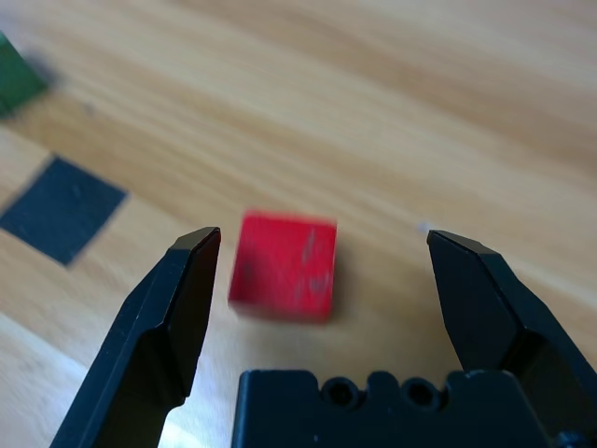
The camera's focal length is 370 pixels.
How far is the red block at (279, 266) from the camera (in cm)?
14.2
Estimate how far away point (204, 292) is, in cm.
10.7
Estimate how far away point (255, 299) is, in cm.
13.5
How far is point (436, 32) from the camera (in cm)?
25.3
